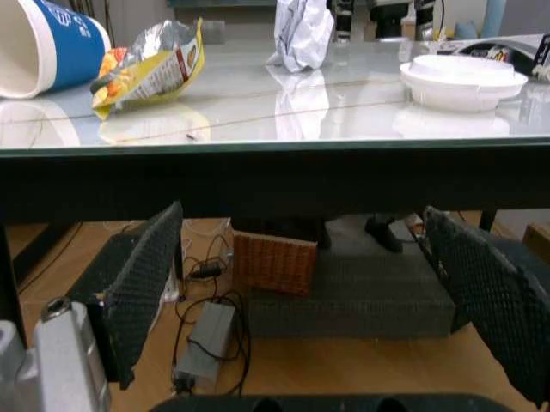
> How long is the wicker basket please? Use cm.
29.2
> distance camera the wicker basket
Use cm.
101.0
> Looking at this photo, what's the depth of the cup? Use cm.
26.7
